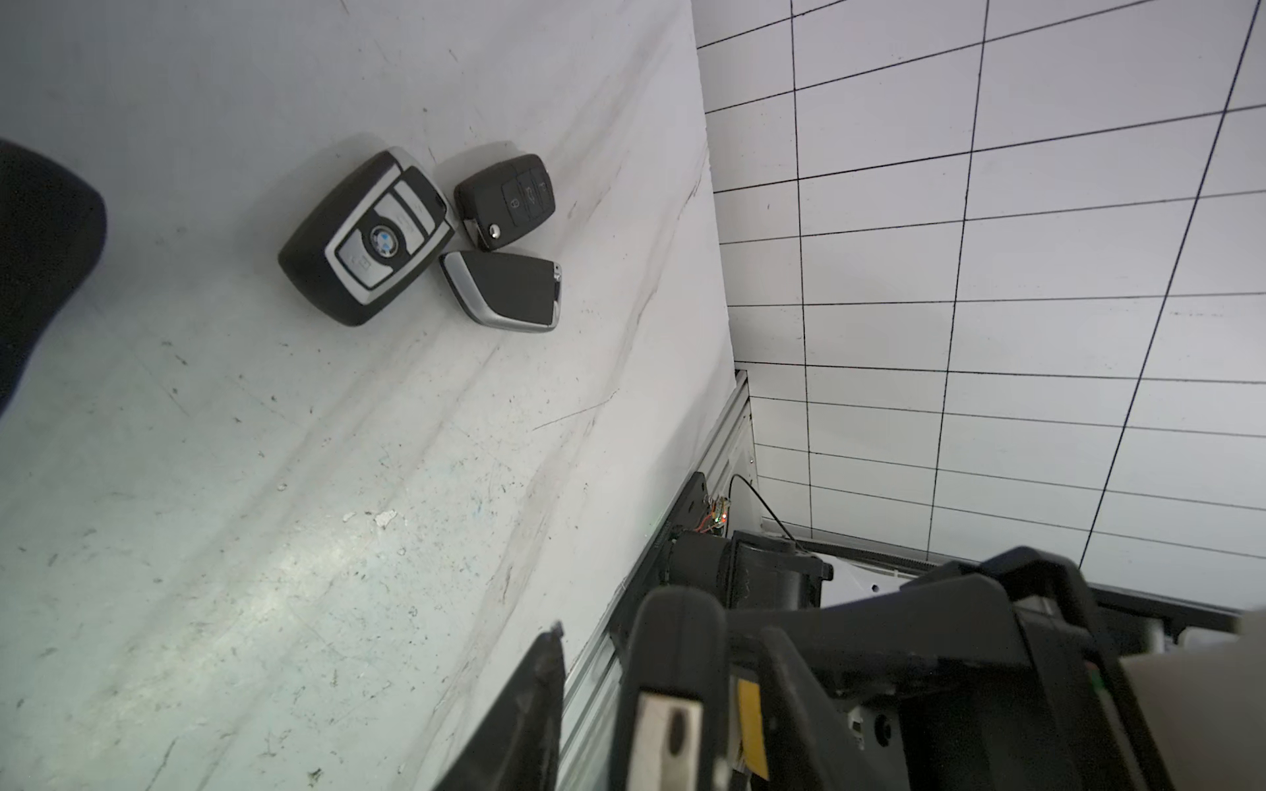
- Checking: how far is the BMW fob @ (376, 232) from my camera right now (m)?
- 0.171 meters
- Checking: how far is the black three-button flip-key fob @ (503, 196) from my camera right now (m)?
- 0.228 meters
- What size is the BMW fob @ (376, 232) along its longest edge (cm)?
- 6.8 centimeters
